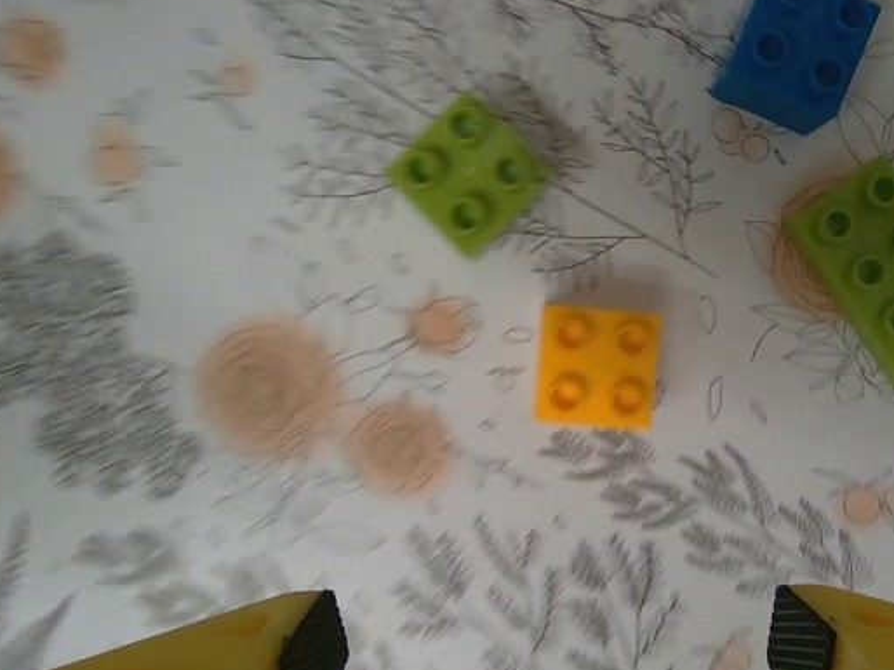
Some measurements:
**If the gripper stays perfectly still, does the dark green lego brick @ (867, 239) have to move to the right to line up with it? Write 1 for yes and 0 for no.**
0

**Which way, up or down in the image, would the dark green lego brick @ (867, 239) have to slide to end up at the blue brick @ (790, 70)?**
up

**If we want the gripper farther from the blue brick @ (790, 70), do we nudge it right or left?**
left

**Does the gripper overshoot the blue brick @ (790, 70) with its fingertips when it advances 7 cm in its pointing direction? Write 1 for yes and 0 for no.**
0

